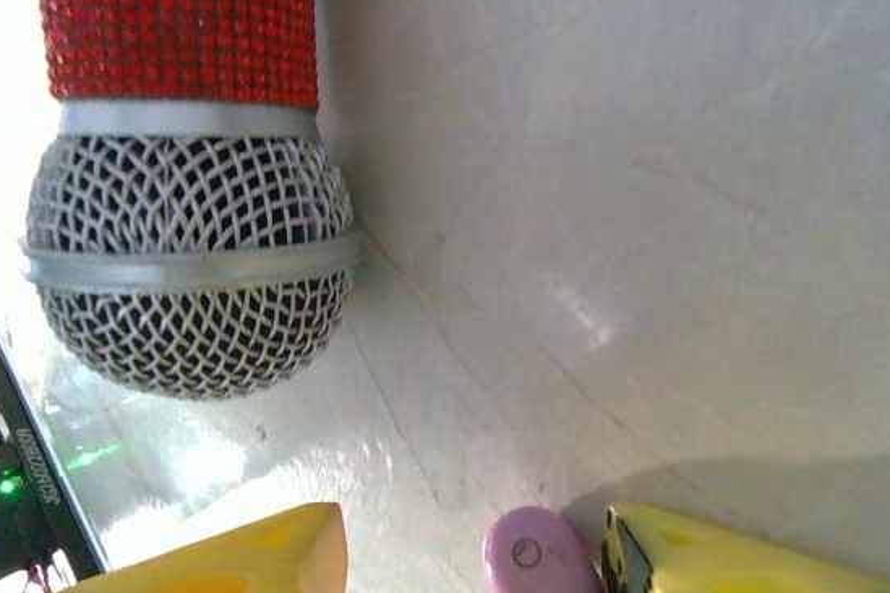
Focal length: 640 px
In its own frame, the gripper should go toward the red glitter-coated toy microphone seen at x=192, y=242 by 3.7 cm to the left and 4.2 cm up.
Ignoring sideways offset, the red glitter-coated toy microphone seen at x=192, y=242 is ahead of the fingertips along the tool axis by 1.0 cm.
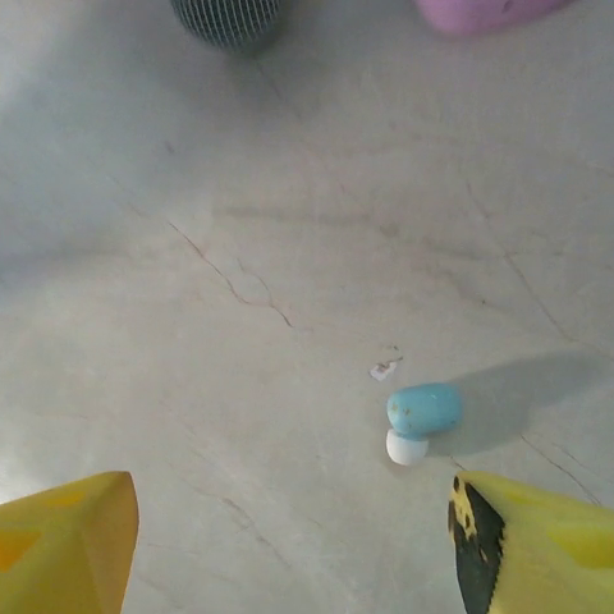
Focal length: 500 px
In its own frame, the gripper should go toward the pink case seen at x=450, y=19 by 5.5 cm to the right and 8.6 cm up.
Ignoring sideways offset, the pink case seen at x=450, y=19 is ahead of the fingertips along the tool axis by 12.8 cm.
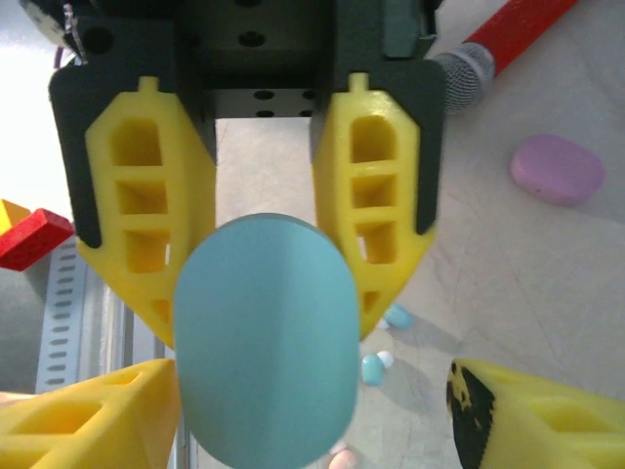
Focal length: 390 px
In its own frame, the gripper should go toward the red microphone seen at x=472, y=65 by 11.8 cm to the right and 6.1 cm up.
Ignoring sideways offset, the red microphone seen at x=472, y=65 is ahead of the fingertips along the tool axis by 23.9 cm.
